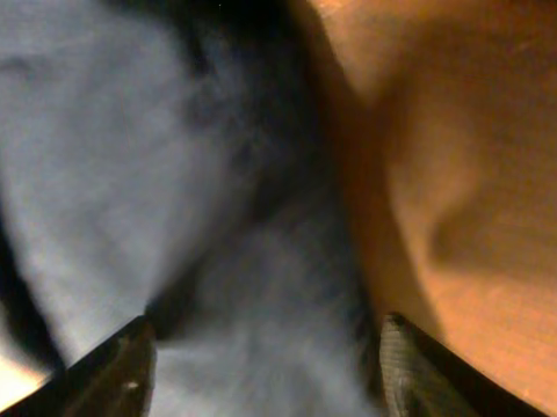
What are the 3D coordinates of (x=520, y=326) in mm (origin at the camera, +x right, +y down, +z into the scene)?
(73, 36, 116)

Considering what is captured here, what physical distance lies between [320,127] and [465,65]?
0.038 m

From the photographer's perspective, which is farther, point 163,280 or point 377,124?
point 163,280

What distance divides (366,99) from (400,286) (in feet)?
0.196

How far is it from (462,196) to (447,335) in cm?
4.9

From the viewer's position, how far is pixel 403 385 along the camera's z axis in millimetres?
84

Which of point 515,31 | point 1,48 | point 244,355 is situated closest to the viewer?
point 515,31

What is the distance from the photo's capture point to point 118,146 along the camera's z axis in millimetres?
117

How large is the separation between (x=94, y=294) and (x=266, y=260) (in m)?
0.076

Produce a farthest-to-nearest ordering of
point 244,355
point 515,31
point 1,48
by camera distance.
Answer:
point 244,355 > point 1,48 > point 515,31

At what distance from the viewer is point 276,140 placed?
0.107m

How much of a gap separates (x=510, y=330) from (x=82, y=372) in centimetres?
11.8

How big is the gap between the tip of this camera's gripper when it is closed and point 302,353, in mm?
46

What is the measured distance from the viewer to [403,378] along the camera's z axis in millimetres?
83

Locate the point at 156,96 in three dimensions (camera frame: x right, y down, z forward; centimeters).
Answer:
(-3.5, -3.2, 10.7)

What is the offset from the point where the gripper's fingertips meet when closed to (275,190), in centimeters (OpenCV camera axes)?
(0.2, -4.0, 1.9)

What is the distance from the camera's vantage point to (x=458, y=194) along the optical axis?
10.4 centimetres

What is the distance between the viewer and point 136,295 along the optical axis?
5.59 inches

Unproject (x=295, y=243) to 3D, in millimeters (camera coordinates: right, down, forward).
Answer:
(5, 11, 121)

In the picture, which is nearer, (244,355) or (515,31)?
(515,31)

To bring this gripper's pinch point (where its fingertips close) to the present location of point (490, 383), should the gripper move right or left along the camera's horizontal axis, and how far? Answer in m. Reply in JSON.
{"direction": "right", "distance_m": 0.038}

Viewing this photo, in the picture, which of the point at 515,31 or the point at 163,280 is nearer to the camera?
the point at 515,31

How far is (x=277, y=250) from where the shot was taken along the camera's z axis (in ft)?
0.400

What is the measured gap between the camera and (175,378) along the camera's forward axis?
152 millimetres

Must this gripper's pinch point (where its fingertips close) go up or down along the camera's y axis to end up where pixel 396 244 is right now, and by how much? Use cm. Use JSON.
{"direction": "up", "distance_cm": 2.3}

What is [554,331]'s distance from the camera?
114mm

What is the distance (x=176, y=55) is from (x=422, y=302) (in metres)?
0.104
